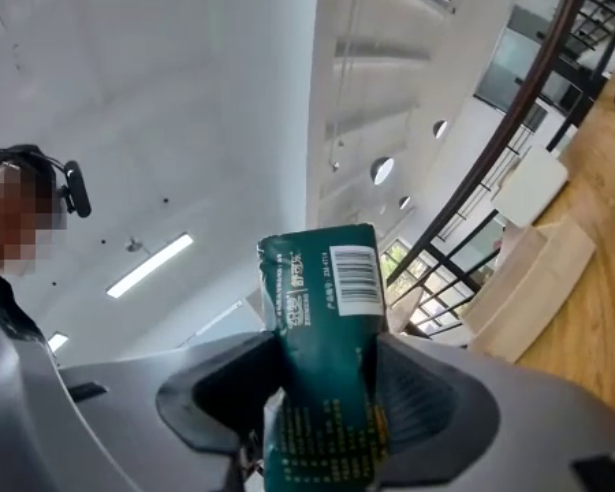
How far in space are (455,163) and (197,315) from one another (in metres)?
7.781

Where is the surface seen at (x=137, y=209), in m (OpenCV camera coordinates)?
(-2.407, -0.473, 2.465)

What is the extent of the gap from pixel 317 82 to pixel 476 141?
20.081ft

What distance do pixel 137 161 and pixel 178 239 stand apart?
1149 mm

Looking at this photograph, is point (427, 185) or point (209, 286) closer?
point (209, 286)

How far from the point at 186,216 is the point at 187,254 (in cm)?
65.8

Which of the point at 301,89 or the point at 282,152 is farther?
the point at 282,152

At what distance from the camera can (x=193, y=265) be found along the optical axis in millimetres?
3412

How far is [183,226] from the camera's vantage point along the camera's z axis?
3.079 metres

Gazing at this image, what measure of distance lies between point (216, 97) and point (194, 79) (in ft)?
1.217

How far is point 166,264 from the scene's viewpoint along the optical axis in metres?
3.036

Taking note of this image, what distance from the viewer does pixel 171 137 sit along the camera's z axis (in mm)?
2192

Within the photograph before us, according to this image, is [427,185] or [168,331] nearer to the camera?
[168,331]

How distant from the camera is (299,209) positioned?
2454 millimetres

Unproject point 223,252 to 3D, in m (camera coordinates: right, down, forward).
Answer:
(-1.550, 0.123, 3.704)

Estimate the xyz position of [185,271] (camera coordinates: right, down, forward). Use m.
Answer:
(-2.112, 0.452, 3.327)

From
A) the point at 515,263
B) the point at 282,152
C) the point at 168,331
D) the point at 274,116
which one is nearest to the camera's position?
the point at 515,263

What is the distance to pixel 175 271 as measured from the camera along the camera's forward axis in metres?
3.230

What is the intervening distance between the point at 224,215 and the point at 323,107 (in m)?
2.670

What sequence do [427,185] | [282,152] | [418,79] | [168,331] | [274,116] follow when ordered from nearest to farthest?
[274,116] < [282,152] < [168,331] < [418,79] < [427,185]

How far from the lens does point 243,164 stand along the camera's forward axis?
9.880ft

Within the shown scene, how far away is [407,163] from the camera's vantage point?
619.4cm

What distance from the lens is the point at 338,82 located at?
3013 mm
